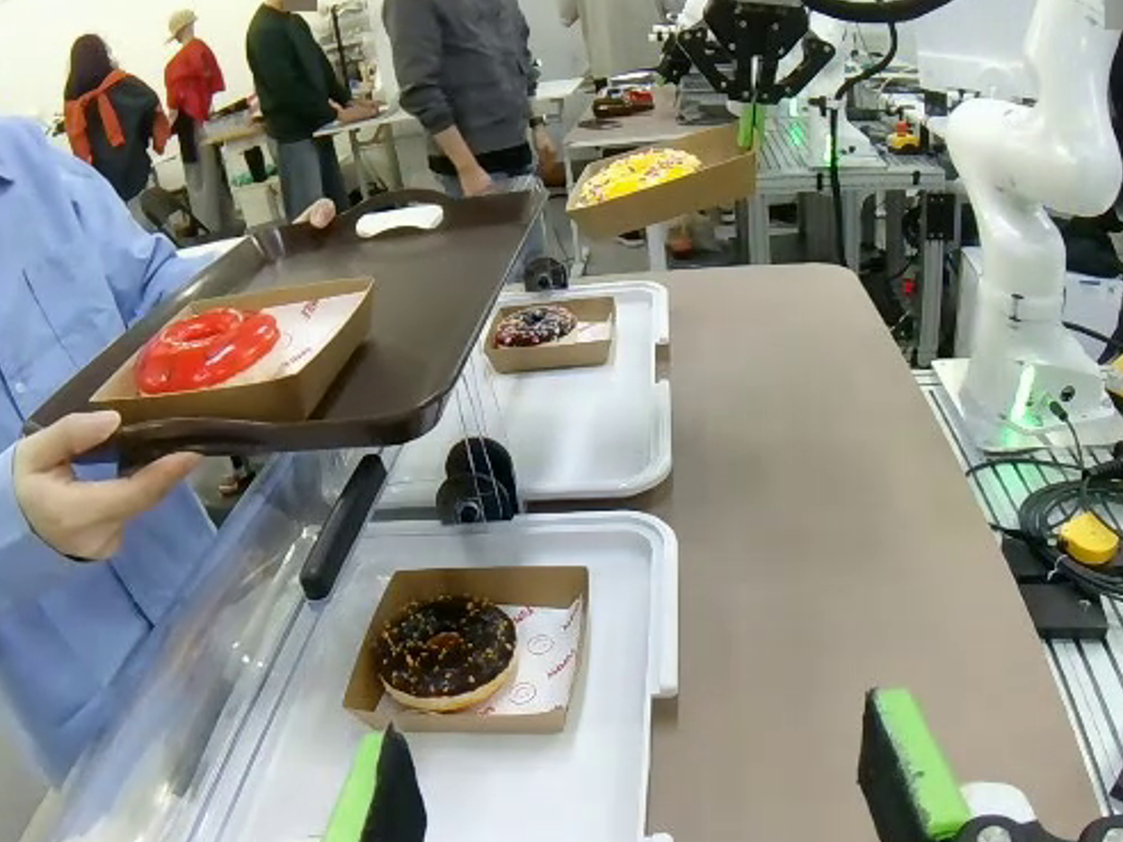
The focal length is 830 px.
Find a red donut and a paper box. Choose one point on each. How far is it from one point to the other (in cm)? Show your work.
Red donut: pixel (202, 350), depth ≈ 44.3 cm
Paper box: pixel (535, 703), depth ≈ 50.1 cm
Gap in the image plane ≈ 28.6 cm
Depth gap = 50.1 - 44.3 = 5.8 cm
Total distance = √(gap in the image plane² + depth gap²) = √(28.6² + 5.8²) = 29.2 cm
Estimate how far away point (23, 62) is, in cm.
428.7
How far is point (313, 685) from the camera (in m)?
0.54
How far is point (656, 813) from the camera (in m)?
0.43
